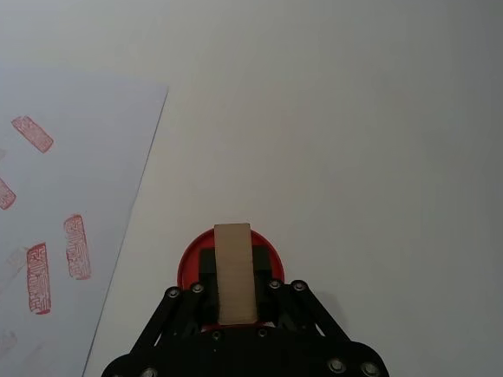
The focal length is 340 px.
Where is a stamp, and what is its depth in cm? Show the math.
Pixel: (75, 250)
Endpoints: (71, 215), (81, 279)
Span in the image = √((81 − 71)² + (279 − 215)²) = 65 px
Actual span ≈ 4.2 cm
Distance from the camera = focal length × actual span ÷ span in the image = 340 × 4.2 ÷ 65 = 22.0 cm
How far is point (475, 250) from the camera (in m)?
0.225
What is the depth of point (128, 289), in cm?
20.6
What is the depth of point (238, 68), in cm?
28.4
